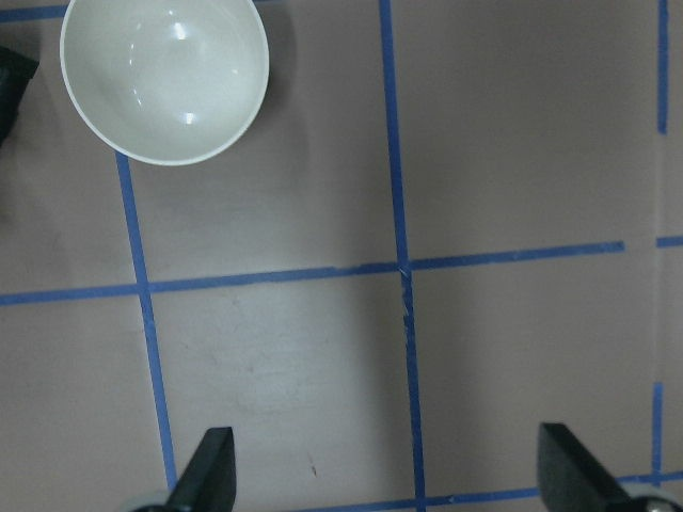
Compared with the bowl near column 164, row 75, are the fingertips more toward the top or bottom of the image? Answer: Bottom.
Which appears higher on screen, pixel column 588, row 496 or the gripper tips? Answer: The gripper tips.
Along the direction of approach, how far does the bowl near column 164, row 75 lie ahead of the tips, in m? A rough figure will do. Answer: About 0.29 metres.
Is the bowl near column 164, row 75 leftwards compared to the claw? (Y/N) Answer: Y
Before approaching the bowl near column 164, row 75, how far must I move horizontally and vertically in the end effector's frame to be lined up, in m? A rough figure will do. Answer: 0.17 metres left and 0.18 metres up.
